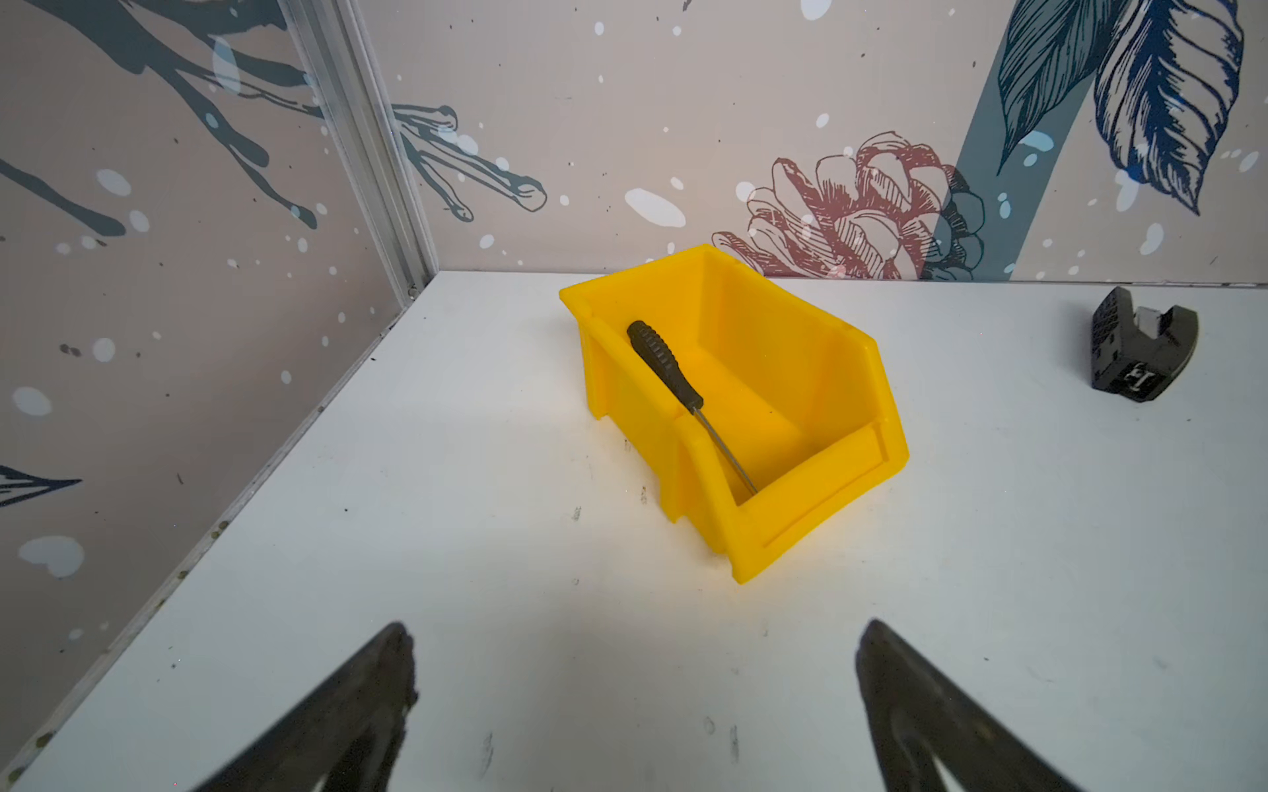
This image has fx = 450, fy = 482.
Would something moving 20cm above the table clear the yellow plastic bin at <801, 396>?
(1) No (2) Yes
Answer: (2) Yes
